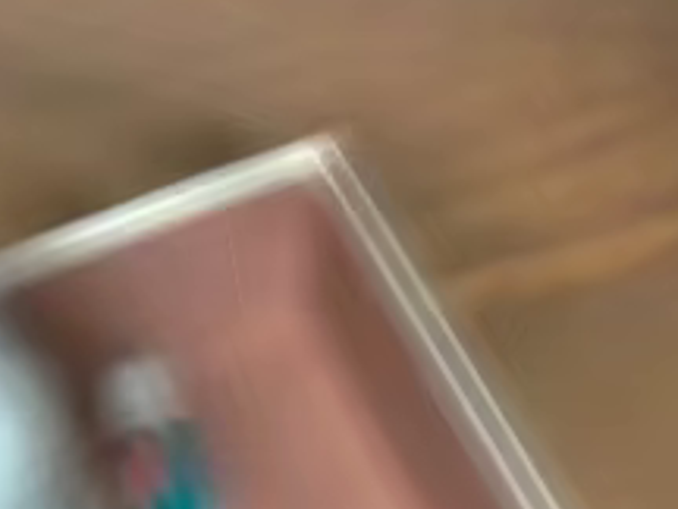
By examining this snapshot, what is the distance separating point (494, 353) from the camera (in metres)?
0.33

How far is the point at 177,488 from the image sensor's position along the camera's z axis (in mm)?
281

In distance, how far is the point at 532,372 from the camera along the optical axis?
1.078 feet

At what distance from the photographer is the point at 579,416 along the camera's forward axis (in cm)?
32.2

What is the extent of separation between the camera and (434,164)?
36.6 cm

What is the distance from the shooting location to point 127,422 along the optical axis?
0.29m

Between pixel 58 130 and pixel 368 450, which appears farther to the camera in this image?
pixel 58 130

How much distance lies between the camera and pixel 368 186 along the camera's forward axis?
359mm

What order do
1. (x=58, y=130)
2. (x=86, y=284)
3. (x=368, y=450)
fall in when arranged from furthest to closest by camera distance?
(x=58, y=130) → (x=368, y=450) → (x=86, y=284)

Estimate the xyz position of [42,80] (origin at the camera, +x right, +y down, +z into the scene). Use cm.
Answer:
(-10.5, -6.1, 37.0)

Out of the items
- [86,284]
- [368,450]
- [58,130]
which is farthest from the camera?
[58,130]

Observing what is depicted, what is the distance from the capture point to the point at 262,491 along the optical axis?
0.30 metres

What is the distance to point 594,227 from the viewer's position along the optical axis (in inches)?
14.08

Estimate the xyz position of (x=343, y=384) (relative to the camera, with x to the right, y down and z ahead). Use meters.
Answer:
(0.001, 0.040, 0.312)

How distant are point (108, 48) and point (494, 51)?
14.2cm

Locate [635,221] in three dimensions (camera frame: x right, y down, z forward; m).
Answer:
(0.103, -0.011, 0.360)

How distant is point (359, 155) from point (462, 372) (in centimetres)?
14.9

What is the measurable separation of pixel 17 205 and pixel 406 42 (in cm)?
15.4

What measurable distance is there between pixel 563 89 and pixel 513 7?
41mm

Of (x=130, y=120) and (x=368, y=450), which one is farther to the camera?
(x=130, y=120)

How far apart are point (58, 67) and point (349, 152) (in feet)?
0.36
